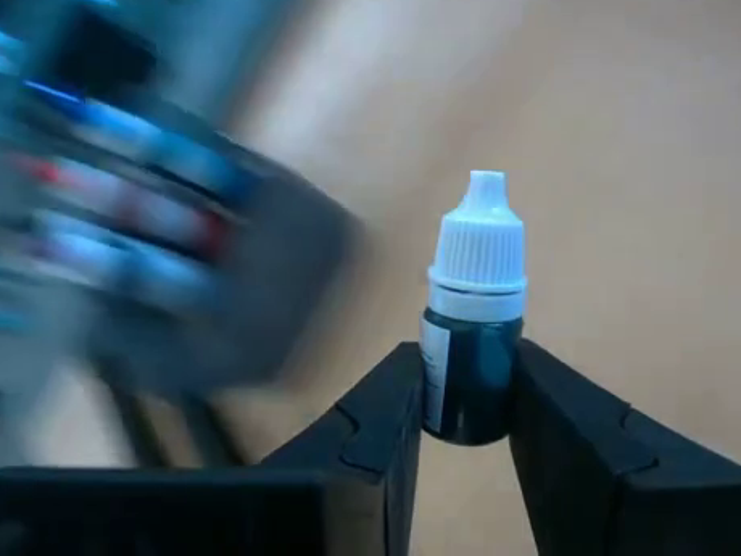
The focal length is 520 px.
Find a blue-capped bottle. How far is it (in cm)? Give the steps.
Location: (477, 271)
Edges: (455, 441), (493, 172)
Size in pixels = sqrt((493 - 455)**2 + (441 - 172)**2) = 272 px
Actual size ~ 4.8 cm
Distance = focal length * actual size / size in pixels = 520 * 4.8 / 272 = 9.2 cm
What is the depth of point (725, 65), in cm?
22.0
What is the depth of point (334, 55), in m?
0.376
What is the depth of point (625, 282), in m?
0.219
